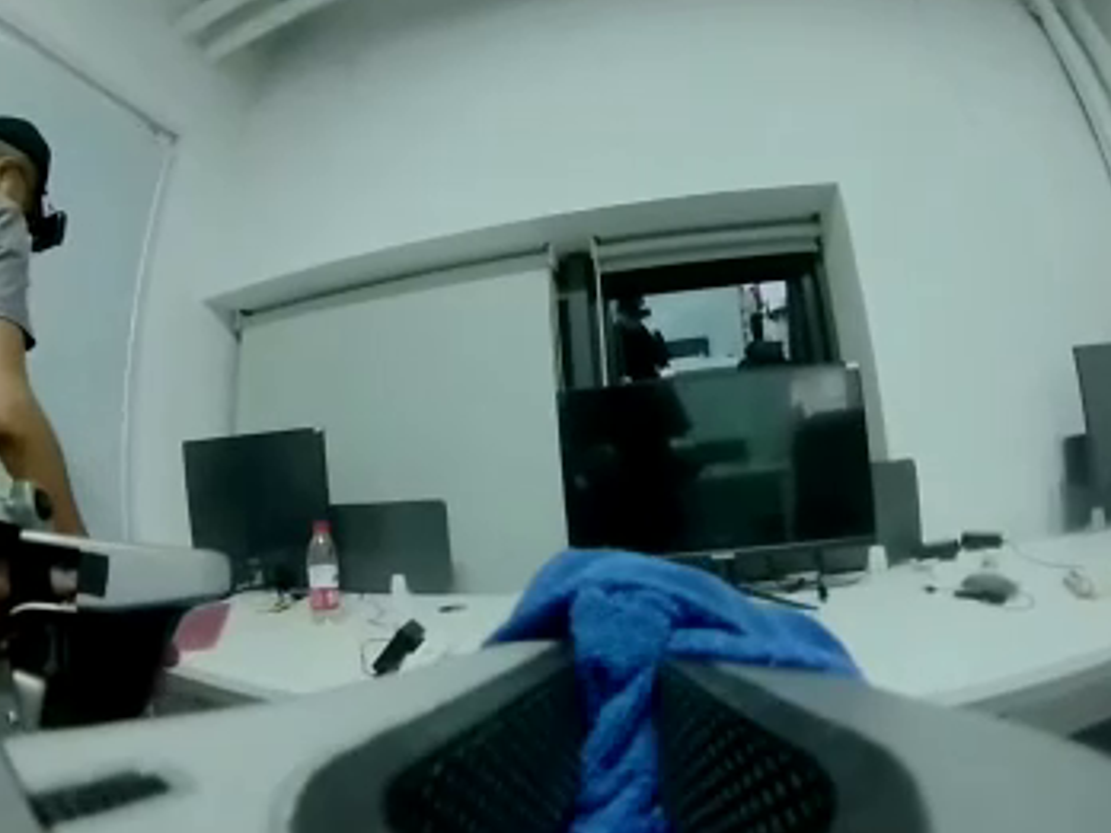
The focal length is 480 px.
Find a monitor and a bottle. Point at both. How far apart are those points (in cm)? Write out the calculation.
Monitor: at (732, 461), depth ~ 92.1 cm
Bottle: at (320, 566), depth ~ 91.7 cm
Gap in the image plane ~ 90.3 cm
Depth gap = 92.1 - 91.7 = 0.4 cm
Distance = sqrt(gap in the image plane**2 + depth gap**2) = sqrt(90.3**2 + 0.4**2) = 90.3 cm
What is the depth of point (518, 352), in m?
1.41
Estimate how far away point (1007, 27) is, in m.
1.22
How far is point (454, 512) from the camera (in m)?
1.37
